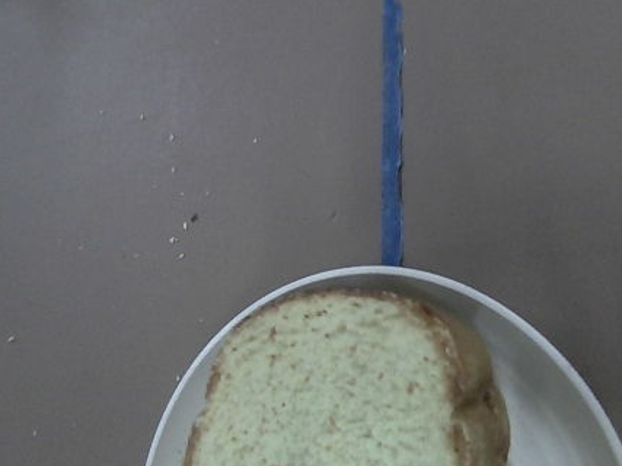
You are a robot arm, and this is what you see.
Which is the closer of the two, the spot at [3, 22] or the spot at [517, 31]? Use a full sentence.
Of the spot at [3, 22] and the spot at [517, 31], nearest the camera position is the spot at [517, 31].
